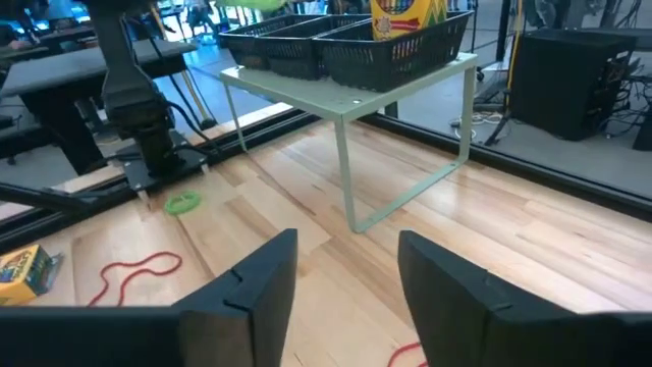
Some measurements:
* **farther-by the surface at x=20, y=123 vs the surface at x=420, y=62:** 434 mm
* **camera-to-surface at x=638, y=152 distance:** 1821 mm
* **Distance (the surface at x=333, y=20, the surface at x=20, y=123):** 804 mm
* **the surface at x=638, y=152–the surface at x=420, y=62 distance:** 2203 mm
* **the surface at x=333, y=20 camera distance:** 522 mm
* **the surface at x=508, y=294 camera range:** 64 mm
